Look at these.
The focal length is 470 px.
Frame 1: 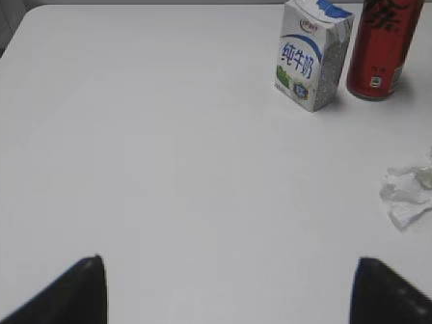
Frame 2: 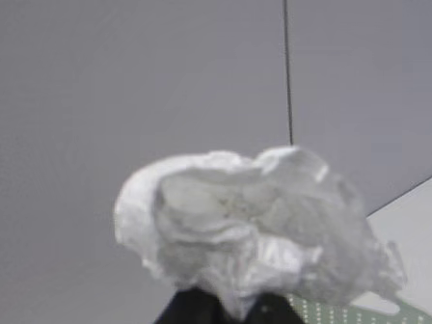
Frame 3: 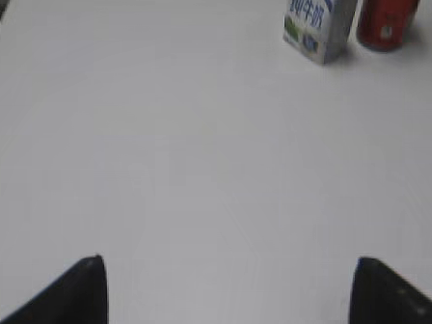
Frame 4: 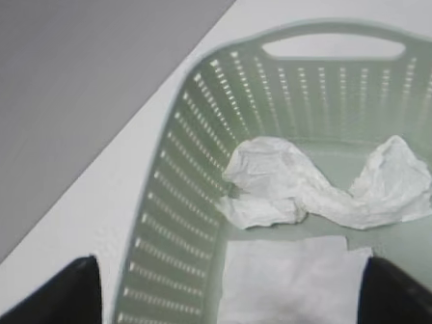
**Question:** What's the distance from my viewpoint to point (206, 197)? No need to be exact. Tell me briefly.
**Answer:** Its depth is about 11 inches.

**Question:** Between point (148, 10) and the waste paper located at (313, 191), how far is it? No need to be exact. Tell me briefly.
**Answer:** The distance is about 7 inches.

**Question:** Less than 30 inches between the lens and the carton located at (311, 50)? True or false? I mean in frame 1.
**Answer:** true

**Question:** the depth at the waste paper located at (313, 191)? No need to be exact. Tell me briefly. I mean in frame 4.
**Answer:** It's about 11 inches away.

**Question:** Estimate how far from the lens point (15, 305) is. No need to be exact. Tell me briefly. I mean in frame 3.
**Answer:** It's about 14 inches away.

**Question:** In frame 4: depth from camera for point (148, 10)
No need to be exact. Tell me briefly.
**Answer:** Roughly 14 inches from the viewpoint.

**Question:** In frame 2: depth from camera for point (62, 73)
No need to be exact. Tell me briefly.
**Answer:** 13 inches or so.

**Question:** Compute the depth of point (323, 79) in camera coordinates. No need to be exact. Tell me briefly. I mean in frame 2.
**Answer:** Roughly 19 inches.

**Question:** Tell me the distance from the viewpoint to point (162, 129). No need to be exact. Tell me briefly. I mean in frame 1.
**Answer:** Close to 20 inches.

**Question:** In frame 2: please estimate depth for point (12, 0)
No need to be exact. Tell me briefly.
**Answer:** That's 12 inches.

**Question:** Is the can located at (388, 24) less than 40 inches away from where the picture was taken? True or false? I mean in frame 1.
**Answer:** true

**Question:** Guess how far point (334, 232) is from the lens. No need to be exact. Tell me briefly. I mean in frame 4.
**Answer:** Depth: 11 inches.

